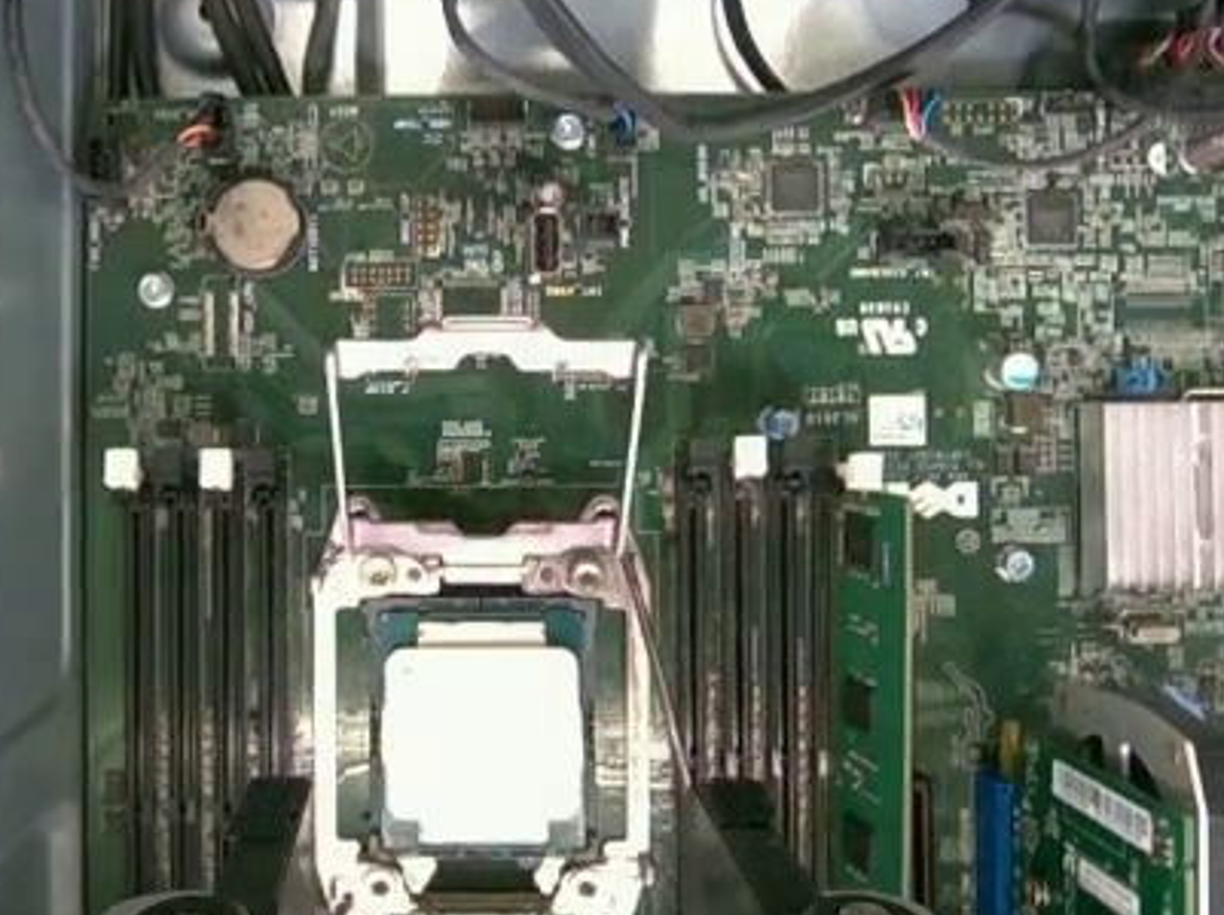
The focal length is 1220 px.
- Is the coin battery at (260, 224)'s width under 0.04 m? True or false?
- True
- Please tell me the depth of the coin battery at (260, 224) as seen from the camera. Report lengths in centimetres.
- 27.2 cm
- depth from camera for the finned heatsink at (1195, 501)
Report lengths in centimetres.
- 26.0 cm
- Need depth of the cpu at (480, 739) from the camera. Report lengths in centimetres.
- 26.6 cm
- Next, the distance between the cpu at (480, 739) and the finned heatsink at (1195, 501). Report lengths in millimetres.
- 163 mm
